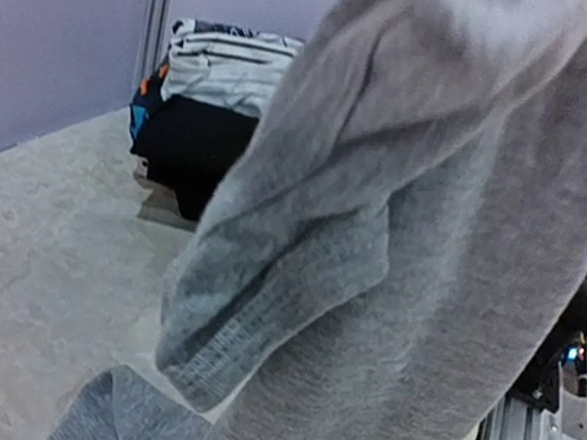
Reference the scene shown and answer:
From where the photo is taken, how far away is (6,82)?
60.1cm

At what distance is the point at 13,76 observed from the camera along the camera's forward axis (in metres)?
0.609

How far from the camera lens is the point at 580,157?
0.112m

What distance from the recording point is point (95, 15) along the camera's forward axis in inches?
27.77

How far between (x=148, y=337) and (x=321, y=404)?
1.015ft

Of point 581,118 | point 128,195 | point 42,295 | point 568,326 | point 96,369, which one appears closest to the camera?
point 581,118

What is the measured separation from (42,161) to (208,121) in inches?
10.30

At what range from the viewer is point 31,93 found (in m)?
0.656

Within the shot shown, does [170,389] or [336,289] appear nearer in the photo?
[336,289]

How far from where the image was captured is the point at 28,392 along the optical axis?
1.105 feet

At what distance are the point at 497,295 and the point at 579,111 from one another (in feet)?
0.183

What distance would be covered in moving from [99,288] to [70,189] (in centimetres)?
19.0

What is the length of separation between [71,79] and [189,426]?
0.605 meters

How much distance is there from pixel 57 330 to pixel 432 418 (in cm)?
35.8

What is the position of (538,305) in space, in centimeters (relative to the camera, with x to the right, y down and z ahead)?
(7.1, 2.4, 13.0)

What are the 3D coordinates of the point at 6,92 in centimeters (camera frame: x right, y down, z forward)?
(-40.7, -18.8, 61.0)

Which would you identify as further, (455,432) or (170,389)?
(170,389)

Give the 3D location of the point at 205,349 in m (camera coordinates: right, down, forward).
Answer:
(-0.023, 0.034, 0.125)

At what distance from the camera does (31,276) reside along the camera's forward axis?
17.49 inches

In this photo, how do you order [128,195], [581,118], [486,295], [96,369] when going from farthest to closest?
[128,195], [96,369], [486,295], [581,118]

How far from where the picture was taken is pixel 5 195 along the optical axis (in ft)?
1.767

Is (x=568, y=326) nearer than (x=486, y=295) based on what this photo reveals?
No

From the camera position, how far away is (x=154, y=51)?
86.6cm
